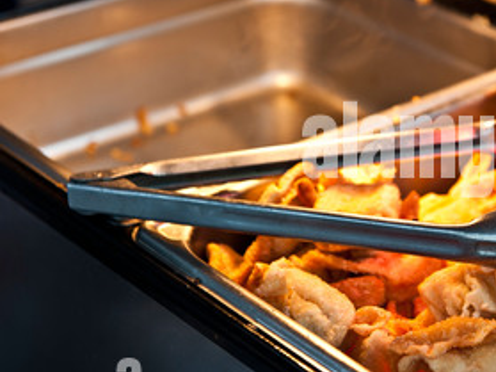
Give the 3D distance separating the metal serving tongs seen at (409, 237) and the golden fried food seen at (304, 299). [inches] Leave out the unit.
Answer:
2.5
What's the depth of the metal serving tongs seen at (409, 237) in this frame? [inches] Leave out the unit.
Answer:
27.9
